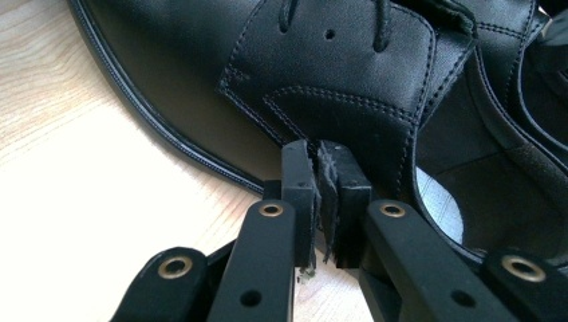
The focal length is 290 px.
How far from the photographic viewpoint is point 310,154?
97mm

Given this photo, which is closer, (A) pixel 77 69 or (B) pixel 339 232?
(B) pixel 339 232

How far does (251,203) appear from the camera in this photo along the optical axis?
0.16 metres

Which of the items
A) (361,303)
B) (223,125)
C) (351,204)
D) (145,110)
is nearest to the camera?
(351,204)

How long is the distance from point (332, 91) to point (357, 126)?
0.041ft

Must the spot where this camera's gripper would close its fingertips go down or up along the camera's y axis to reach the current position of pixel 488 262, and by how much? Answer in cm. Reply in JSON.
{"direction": "down", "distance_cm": 1.9}

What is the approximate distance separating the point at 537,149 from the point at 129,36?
17.6 centimetres

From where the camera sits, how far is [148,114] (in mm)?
142

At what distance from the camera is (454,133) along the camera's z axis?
0.492ft

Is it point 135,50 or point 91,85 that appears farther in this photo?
point 91,85

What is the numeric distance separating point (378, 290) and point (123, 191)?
12.4 centimetres

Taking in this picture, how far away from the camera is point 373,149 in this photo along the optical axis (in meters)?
0.09

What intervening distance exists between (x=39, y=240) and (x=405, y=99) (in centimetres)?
15.3

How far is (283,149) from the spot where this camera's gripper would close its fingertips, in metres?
0.02

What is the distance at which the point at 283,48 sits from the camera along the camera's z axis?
9.0 centimetres

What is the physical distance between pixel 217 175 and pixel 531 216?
160 mm

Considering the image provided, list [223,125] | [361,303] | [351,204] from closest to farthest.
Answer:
[351,204]
[223,125]
[361,303]

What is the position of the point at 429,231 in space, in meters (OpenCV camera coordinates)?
(0.032, 0.016, 0.065)

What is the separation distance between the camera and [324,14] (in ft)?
0.28

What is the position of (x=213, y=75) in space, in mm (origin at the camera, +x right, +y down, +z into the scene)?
(-24, -29, 100)

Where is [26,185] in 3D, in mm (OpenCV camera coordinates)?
(-113, 11, 127)

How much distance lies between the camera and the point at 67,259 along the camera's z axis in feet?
0.41

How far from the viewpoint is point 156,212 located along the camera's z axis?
0.469 feet

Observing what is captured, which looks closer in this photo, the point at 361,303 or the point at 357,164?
the point at 357,164

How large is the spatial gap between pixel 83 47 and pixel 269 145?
12.5 cm

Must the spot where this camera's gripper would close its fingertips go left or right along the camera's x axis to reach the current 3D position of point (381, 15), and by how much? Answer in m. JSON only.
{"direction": "right", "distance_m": 0.018}

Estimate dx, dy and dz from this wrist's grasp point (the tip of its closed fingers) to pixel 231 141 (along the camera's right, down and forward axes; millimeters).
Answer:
(-32, -10, 9)
